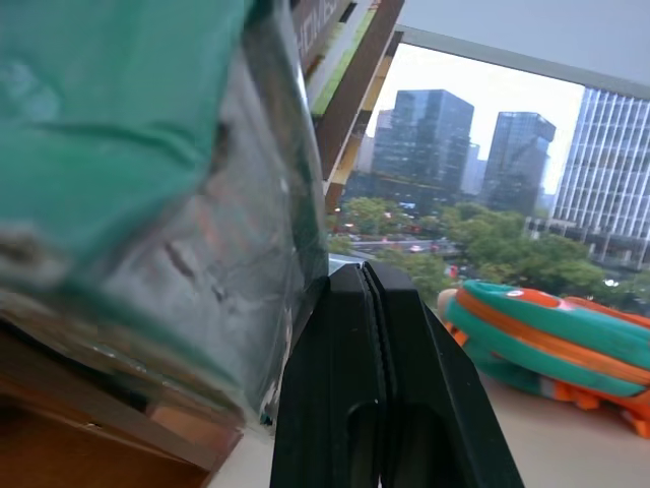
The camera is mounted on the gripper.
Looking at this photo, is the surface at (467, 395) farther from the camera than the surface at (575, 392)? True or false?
False.
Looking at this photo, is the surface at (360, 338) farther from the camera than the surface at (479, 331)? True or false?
False.
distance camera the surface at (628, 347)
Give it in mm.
353
